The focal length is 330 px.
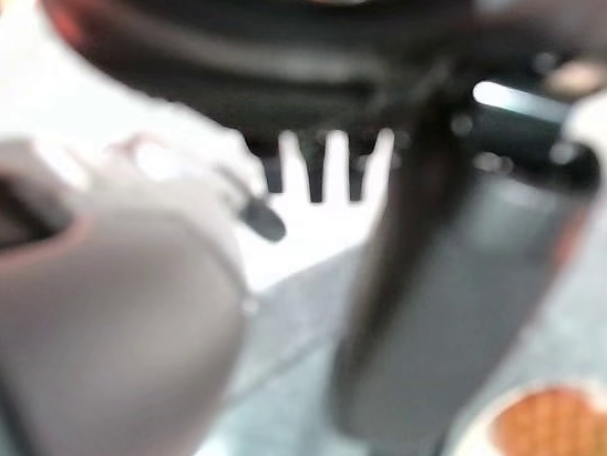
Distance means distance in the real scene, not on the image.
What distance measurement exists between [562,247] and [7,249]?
0.126m

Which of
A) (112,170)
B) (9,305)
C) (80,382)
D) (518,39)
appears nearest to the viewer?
(518,39)

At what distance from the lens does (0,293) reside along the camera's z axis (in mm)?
83

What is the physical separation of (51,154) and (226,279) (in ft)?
0.352

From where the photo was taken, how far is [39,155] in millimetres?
157

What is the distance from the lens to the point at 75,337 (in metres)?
0.124

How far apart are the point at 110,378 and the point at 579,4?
0.155m

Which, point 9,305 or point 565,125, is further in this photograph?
point 9,305

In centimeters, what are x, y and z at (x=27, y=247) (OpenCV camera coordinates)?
(-7.0, 0.5, 9.4)

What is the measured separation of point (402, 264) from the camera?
9.0cm

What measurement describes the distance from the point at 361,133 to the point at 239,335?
0.084m

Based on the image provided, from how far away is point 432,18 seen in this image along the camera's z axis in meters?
0.045

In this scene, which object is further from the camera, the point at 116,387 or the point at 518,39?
the point at 116,387

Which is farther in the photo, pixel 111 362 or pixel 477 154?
pixel 111 362

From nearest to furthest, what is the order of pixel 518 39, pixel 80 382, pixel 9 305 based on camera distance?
pixel 518 39 < pixel 9 305 < pixel 80 382

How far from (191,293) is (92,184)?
7.6 cm

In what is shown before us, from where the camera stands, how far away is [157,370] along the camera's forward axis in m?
0.097

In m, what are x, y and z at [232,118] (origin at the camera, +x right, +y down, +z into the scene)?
(-0.013, -0.021, 0.066)

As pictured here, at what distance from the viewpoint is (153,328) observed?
0.324 ft

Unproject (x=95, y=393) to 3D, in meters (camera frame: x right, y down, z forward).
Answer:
(-0.070, 0.057, 0.122)

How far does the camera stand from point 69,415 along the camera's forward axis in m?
0.117

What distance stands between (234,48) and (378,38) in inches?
0.80

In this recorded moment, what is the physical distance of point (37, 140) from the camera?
6.55 inches
